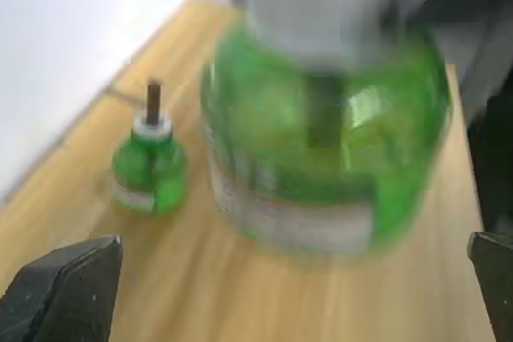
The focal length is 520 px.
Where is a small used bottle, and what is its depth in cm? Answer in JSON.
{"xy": [149, 164], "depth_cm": 30.0}
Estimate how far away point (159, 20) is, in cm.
47.9
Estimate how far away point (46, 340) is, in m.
0.066
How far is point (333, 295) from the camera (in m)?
0.283
